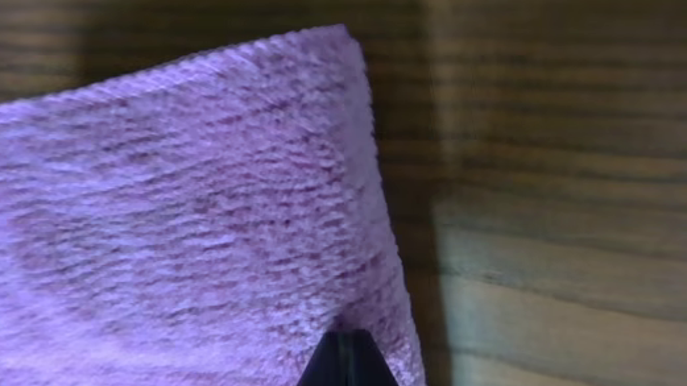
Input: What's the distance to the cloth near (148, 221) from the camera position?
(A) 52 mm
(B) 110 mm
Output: (B) 110 mm
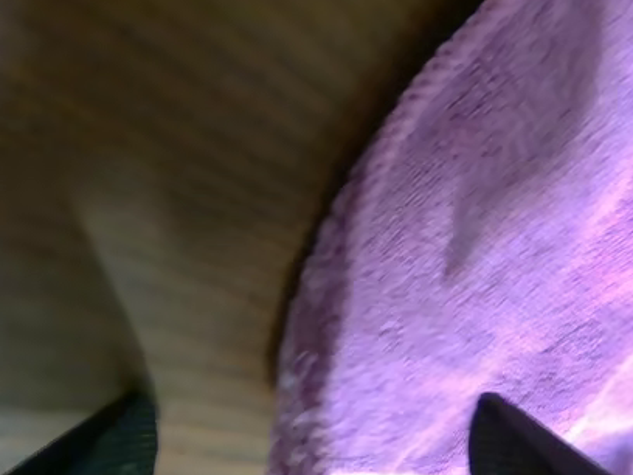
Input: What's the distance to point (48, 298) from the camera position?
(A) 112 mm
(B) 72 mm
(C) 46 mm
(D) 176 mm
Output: (B) 72 mm
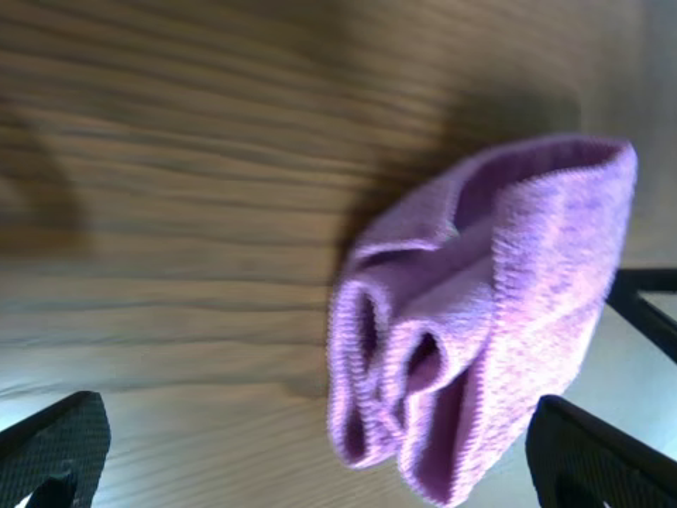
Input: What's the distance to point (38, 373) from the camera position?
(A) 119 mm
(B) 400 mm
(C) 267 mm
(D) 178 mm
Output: (A) 119 mm
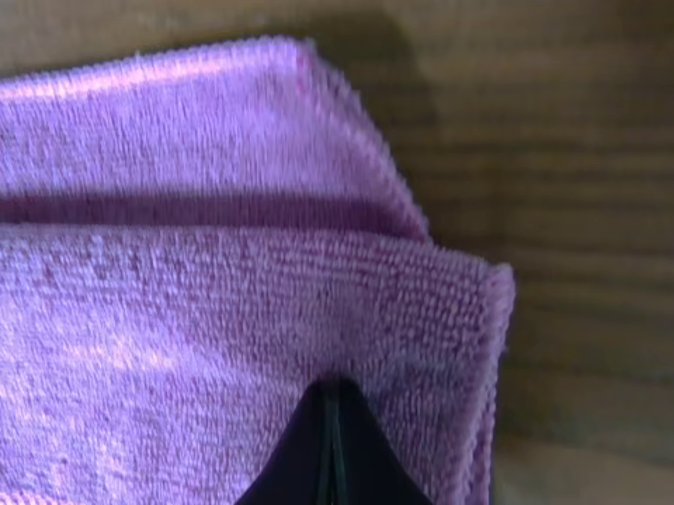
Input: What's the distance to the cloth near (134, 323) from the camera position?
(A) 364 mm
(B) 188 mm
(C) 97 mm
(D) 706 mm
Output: (C) 97 mm
